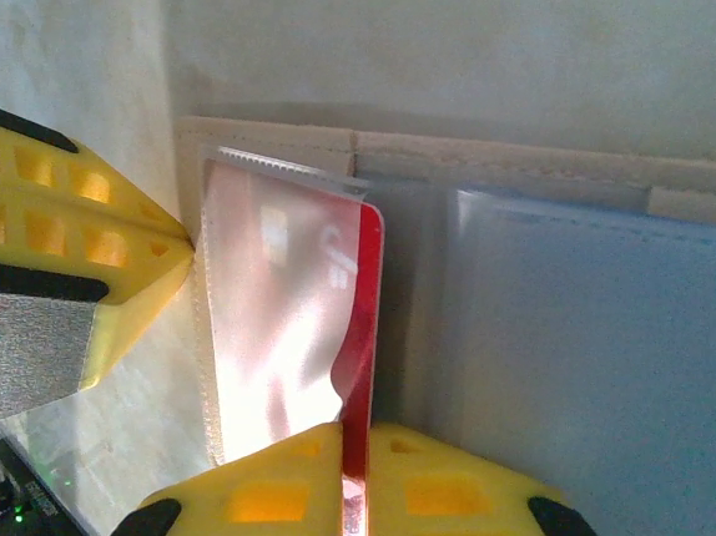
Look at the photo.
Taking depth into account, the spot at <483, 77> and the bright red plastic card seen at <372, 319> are 42 mm apart.
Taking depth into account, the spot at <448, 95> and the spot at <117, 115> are 106 mm apart.
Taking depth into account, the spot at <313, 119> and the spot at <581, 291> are 56 mm apart.
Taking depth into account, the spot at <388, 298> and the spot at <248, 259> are 37 mm apart.
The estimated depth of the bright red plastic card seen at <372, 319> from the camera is 84 mm.
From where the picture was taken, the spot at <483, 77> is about 70 mm away.
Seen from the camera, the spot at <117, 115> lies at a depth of 138 mm.
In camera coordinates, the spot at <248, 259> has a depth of 109 mm.
